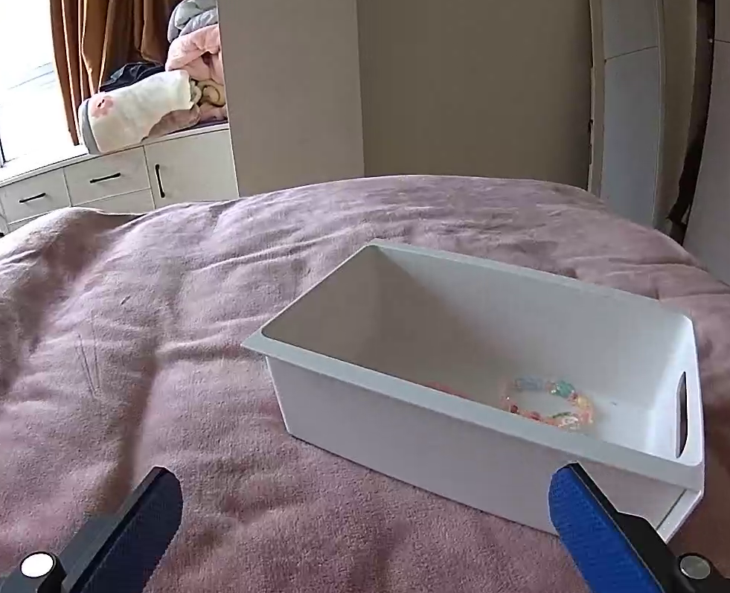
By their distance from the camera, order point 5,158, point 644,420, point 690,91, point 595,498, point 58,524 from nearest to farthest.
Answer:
1. point 595,498
2. point 58,524
3. point 644,420
4. point 690,91
5. point 5,158

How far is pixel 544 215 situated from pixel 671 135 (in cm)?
134.6

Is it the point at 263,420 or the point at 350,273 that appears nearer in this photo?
the point at 263,420

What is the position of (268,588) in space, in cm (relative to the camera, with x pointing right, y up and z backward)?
(-5.8, -17.1, -22.6)

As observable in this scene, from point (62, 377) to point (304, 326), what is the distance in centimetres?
25.5

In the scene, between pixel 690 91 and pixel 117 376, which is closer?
pixel 117 376

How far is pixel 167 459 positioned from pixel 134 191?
151.5 centimetres

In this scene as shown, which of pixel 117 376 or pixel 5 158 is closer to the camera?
pixel 117 376

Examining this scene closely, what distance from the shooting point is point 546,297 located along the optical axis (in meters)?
0.346

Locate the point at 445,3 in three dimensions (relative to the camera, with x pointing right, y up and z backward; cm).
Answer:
(24.0, 89.3, -116.2)

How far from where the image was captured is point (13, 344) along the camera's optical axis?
0.404 meters

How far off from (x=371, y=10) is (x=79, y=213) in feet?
3.161

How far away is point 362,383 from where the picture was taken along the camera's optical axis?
9.85 inches

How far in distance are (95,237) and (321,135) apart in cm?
76.5

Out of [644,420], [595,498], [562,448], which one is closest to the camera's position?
[595,498]

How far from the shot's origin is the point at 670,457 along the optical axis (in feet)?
0.770

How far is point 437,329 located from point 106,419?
306 mm

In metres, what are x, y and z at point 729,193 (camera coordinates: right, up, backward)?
(1.414, 0.447, -1.331)

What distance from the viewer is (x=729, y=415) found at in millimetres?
295

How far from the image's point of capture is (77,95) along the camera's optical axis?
5.456 feet

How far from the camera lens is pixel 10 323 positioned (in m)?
0.428

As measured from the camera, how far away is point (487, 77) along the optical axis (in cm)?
129.8

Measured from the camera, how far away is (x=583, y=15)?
1.226 m
